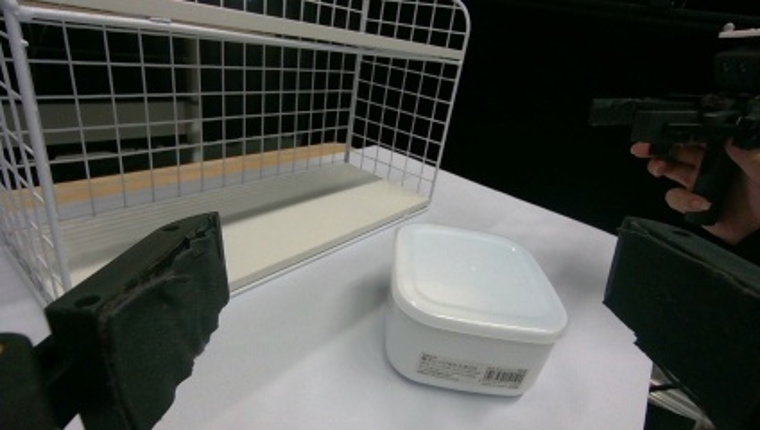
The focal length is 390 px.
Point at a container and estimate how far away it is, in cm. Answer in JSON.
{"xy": [470, 292], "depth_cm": 24.6}
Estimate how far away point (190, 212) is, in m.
0.380
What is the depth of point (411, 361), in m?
0.241
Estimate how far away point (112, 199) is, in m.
0.399
